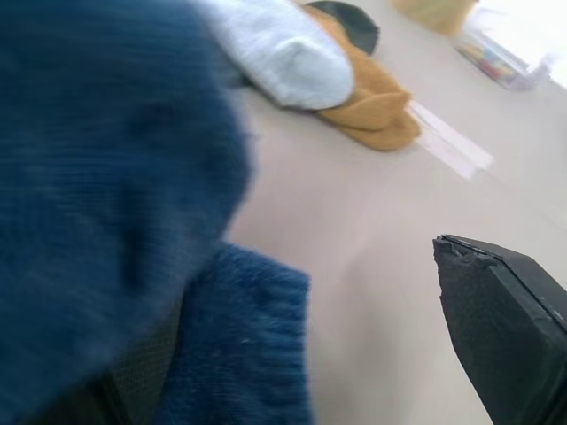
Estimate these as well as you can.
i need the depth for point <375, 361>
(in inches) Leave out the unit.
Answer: 5.0
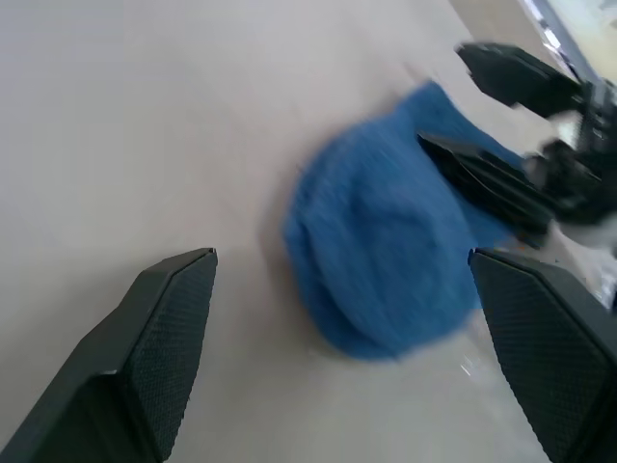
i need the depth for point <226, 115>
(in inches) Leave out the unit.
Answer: 5.1
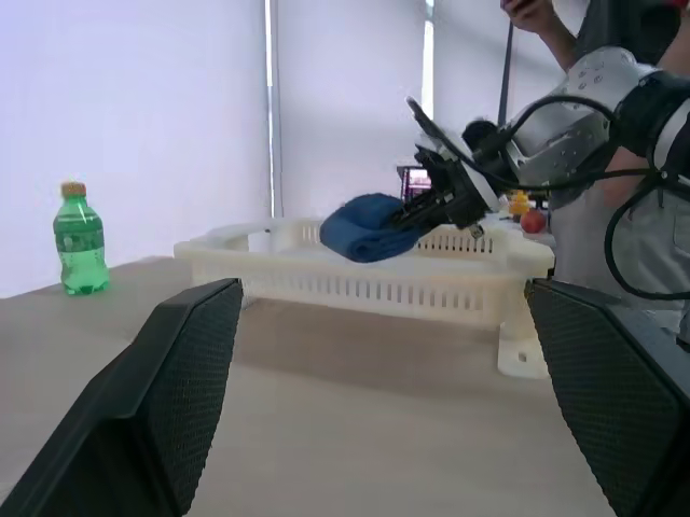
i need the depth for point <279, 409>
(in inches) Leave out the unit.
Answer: 12.7
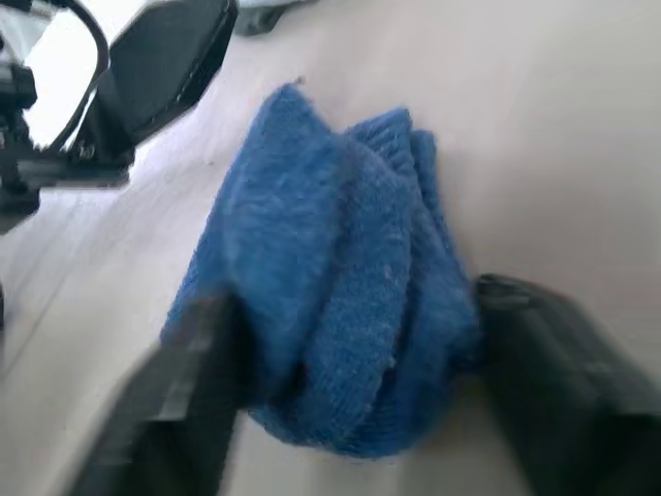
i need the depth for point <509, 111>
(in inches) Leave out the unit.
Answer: 4.5
